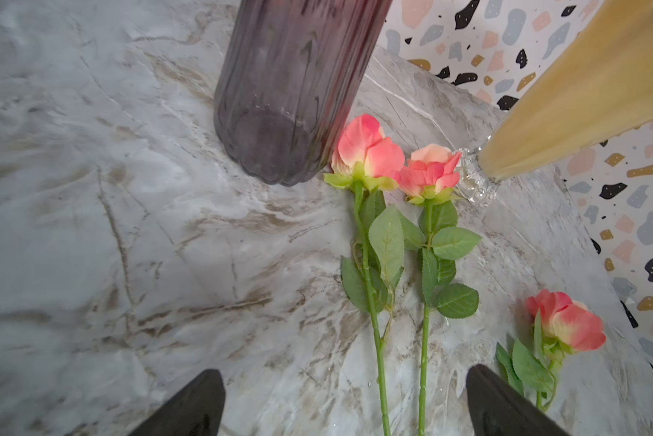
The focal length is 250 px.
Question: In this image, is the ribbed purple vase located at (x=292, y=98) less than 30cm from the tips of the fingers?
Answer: Yep

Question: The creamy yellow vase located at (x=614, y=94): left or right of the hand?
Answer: Right

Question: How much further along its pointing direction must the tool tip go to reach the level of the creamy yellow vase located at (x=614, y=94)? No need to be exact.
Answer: Around 19cm

